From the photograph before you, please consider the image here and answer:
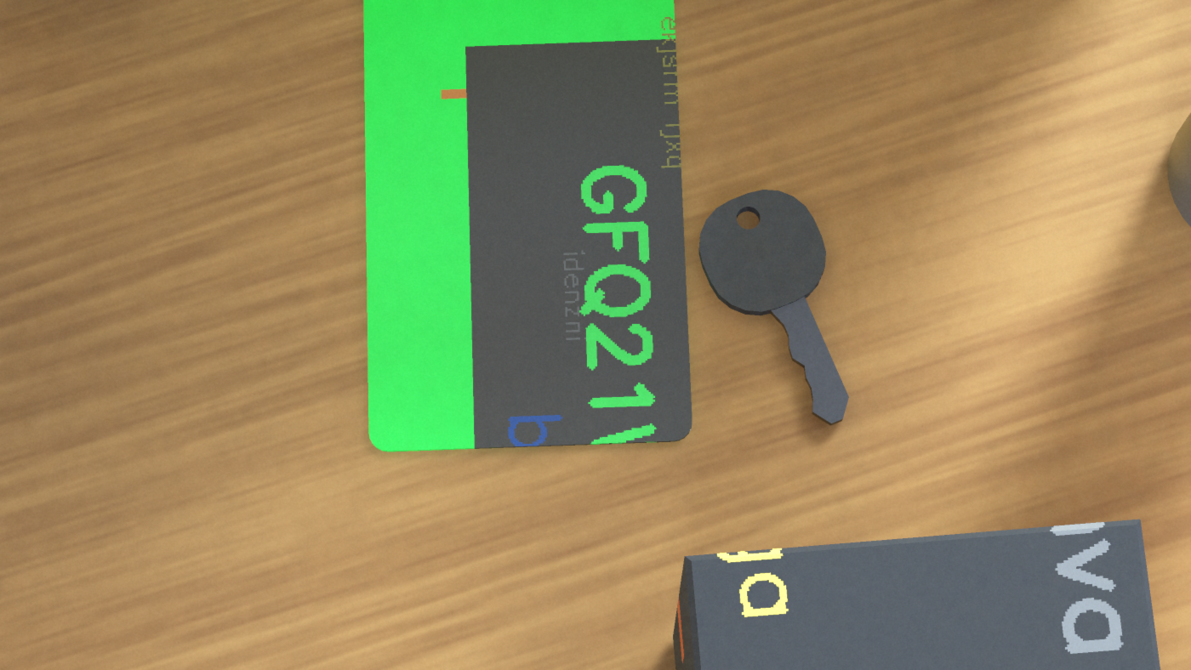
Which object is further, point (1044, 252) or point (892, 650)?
point (1044, 252)

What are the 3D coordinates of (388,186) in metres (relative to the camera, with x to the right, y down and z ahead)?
(-0.035, -0.025, 0.423)

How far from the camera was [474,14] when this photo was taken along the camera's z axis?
1.410 feet

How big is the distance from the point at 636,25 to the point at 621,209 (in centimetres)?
3.3

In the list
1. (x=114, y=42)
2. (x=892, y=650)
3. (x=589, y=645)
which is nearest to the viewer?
(x=892, y=650)

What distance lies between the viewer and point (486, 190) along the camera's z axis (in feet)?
1.386

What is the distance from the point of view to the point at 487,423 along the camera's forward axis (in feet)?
1.354

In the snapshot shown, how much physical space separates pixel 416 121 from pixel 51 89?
0.064 m

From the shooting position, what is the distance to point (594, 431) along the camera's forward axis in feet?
1.352

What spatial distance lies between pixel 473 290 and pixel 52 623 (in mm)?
89

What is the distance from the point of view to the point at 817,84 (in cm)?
42.7

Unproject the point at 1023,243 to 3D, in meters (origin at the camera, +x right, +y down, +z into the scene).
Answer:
(0.073, -0.016, 0.420)

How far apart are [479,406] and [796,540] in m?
0.057

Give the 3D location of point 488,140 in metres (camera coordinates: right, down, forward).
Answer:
(-0.018, -0.033, 0.424)

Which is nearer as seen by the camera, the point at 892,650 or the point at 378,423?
the point at 892,650

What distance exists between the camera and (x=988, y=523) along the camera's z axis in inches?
16.08

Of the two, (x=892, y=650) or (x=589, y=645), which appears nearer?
(x=892, y=650)

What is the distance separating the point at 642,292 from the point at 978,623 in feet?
0.390

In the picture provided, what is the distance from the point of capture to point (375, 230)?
1.381ft

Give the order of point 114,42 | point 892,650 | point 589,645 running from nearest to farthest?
point 892,650
point 589,645
point 114,42

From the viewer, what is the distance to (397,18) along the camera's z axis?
0.430 meters

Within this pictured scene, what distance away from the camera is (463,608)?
406mm

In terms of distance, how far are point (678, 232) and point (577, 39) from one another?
0.039 metres
